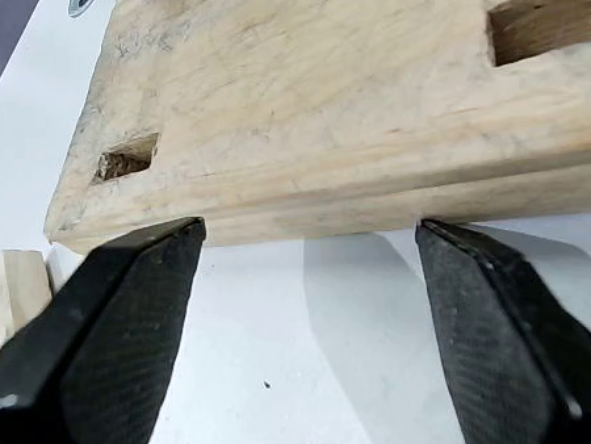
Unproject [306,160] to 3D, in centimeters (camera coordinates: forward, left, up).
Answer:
(8.9, -0.3, 1.4)

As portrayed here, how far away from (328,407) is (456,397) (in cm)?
3.5

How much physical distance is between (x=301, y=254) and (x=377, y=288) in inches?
1.07

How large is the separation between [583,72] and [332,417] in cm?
8.8

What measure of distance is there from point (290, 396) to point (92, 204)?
3.67 inches

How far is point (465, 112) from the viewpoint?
6.9 centimetres

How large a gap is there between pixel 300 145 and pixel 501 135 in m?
0.04

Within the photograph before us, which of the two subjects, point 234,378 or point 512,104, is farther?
point 234,378

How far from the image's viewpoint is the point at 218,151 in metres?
0.11

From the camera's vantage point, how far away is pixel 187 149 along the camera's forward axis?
11.9 centimetres

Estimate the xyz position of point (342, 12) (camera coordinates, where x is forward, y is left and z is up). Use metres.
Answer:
(0.098, -0.012, 0.053)

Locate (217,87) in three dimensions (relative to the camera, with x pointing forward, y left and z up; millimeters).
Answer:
(123, 24, 41)

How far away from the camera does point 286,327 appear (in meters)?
0.11

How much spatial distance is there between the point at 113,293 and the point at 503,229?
0.08m

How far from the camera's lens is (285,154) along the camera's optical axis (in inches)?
3.71

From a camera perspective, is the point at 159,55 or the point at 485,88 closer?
the point at 485,88

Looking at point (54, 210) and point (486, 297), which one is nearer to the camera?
point (486, 297)

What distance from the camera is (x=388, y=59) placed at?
0.276 feet

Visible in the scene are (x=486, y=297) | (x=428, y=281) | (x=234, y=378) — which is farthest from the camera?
(x=234, y=378)

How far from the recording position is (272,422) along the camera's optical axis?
0.11 meters

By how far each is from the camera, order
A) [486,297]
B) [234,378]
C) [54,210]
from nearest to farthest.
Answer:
[486,297]
[234,378]
[54,210]

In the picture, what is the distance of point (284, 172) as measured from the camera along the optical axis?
0.09m

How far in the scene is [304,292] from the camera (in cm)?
11.4
